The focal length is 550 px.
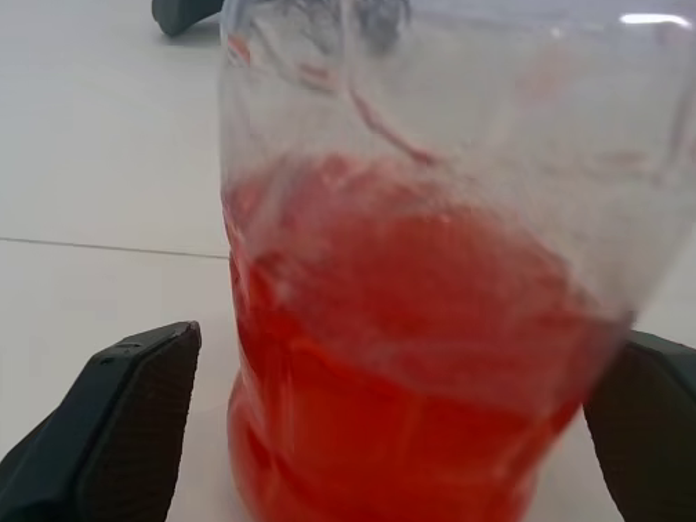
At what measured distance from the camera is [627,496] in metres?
0.08

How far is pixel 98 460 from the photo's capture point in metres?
0.06

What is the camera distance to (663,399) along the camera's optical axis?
7.4 centimetres

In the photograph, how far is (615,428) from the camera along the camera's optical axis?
8.4cm

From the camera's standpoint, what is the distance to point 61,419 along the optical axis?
0.208ft

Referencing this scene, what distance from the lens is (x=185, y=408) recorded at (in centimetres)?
9.3

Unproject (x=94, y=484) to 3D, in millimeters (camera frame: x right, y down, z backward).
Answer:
(-28, 25, -59)

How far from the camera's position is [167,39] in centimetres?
37.8

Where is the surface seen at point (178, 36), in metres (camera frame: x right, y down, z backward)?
(-0.118, -0.157, -0.385)

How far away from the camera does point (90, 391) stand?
0.223 feet

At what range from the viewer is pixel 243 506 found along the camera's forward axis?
4.08 inches
